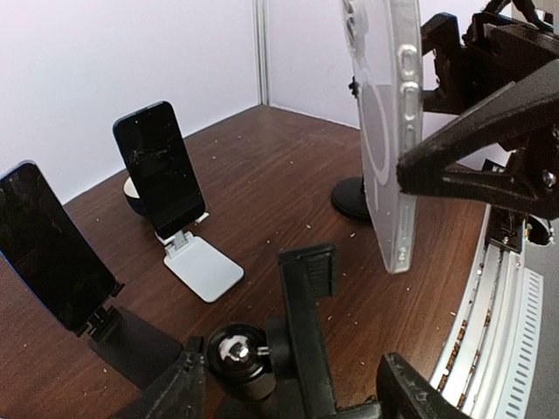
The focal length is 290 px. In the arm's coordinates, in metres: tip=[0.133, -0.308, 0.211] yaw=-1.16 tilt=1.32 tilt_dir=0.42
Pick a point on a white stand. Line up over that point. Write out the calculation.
White stand: at (206, 271)
Where the gripper would land: (290, 370)
Offset right in the picture ~ -0.114 m
Offset up in the picture ~ 0.209 m
Picture right, in the arm's axes = (cos(yaw), sin(yaw)) = (cos(-1.16), sin(-1.16)) = (0.399, -0.917)
Picture up, in the arm's axes = (-sin(yaw), cos(yaw)) = (0.917, 0.399)
Move = offset right * picture right + offset up * picture up = -0.114 * (0.399, -0.917) + 0.209 * (0.917, 0.399) = (0.146, 0.188) m
New position = tip + move = (0.133, -0.308) + (0.146, 0.188) = (0.279, -0.120) m
Distance to move = sqrt(0.146**2 + 0.188**2) = 0.238 m
Lined up before the move (within 0.02 m)? 0.238 >= 0.02, so no
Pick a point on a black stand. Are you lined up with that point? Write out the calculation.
Black stand: at (348, 194)
Where the gripper would land: (290, 370)
Offset right in the picture ~ 0.093 m
Offset up in the picture ~ 0.367 m
Picture right, in the arm's axes = (cos(yaw), sin(yaw)) = (cos(-1.16), sin(-1.16)) = (0.399, -0.917)
Picture up, in the arm's axes = (-sin(yaw), cos(yaw)) = (0.917, 0.399)
Move = offset right * picture right + offset up * picture up = 0.093 * (0.399, -0.917) + 0.367 * (0.917, 0.399) = (0.374, 0.061) m
New position = tip + move = (0.133, -0.308) + (0.374, 0.061) = (0.507, -0.247) m
Distance to move = sqrt(0.374**2 + 0.061**2) = 0.379 m
Lined up (within 0.02 m)? 0.379 >= 0.02, so no
